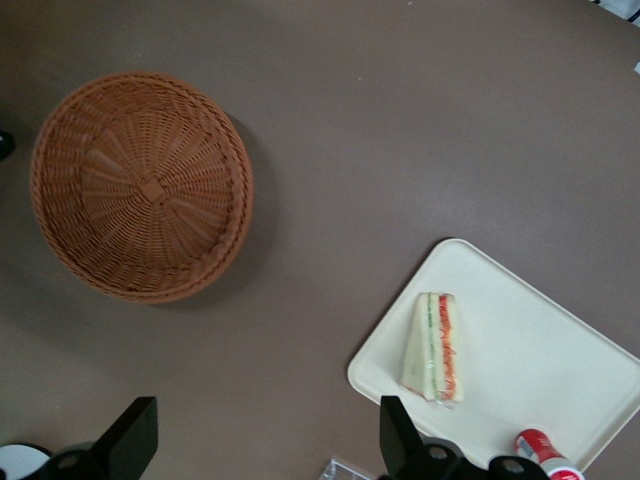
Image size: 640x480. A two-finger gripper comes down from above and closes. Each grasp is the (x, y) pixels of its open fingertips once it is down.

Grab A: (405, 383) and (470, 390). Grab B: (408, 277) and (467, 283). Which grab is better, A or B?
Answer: A

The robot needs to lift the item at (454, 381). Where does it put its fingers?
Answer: [[406, 364], [473, 371]]

